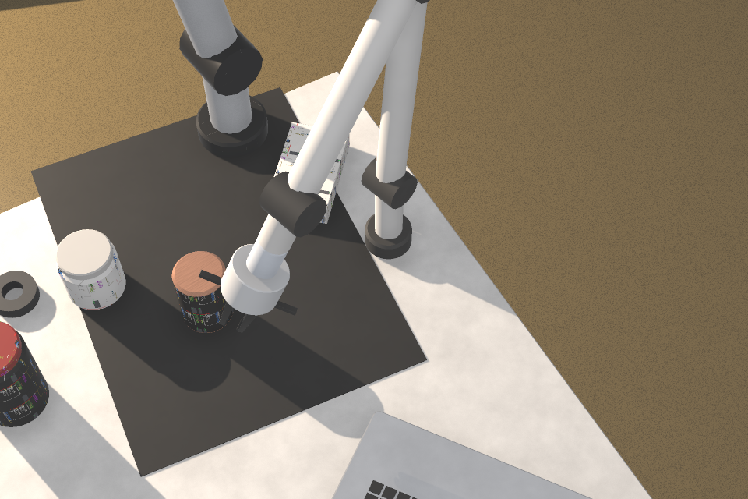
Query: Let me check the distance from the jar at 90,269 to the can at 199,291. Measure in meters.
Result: 0.16
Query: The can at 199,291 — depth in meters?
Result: 1.54
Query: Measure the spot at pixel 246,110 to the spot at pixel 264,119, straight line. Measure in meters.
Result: 0.05
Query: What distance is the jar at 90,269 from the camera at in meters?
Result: 1.57
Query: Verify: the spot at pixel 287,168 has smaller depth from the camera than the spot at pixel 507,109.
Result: yes
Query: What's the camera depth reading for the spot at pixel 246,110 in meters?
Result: 1.77
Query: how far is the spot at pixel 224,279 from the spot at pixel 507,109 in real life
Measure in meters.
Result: 1.52
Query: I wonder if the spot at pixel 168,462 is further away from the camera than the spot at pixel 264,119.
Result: no
